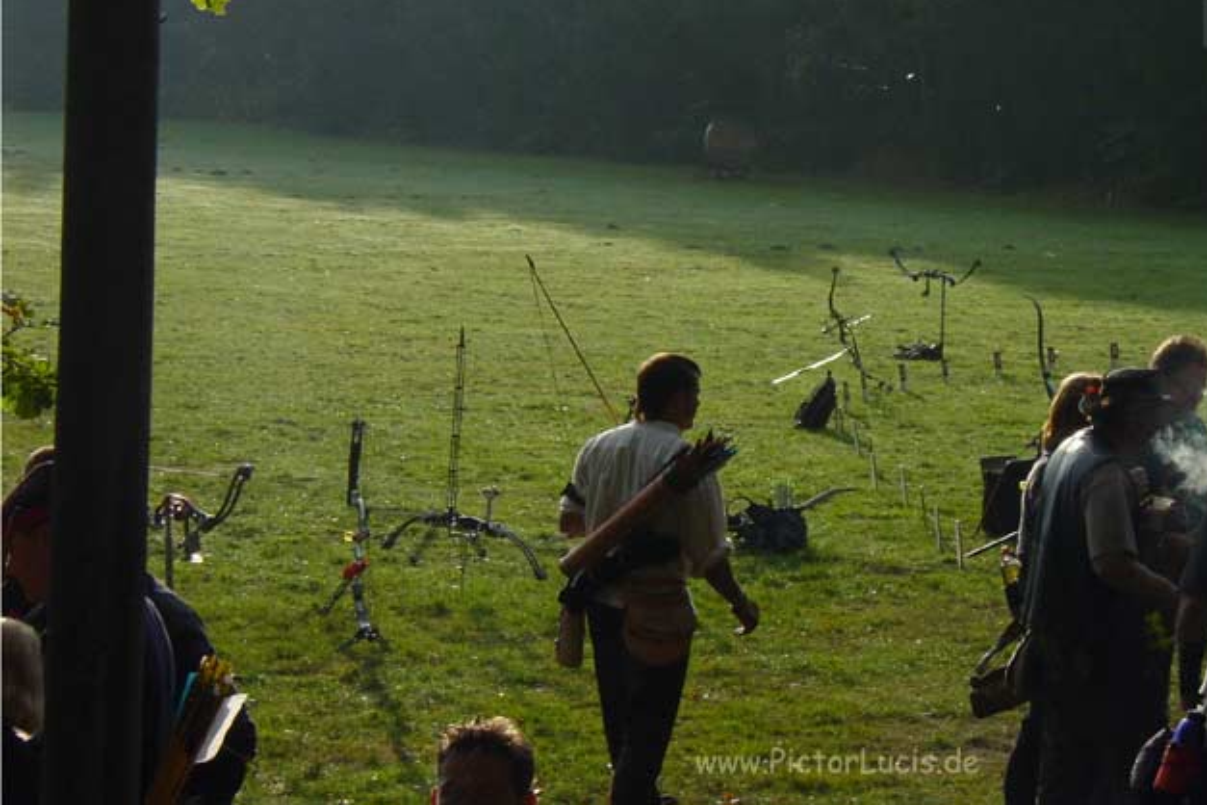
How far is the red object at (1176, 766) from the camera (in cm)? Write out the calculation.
Edge pixels: (1186, 747), (1169, 796)
True size ≈ 15.3 cm
Size in the image = √((1186 − 1169)² + (796 − 747)²) = 52 px
Focal length ≈ 1920 px
Depth = focal length × true size / size in the image = 1920 × 15.3 / 52 = 564.9 cm
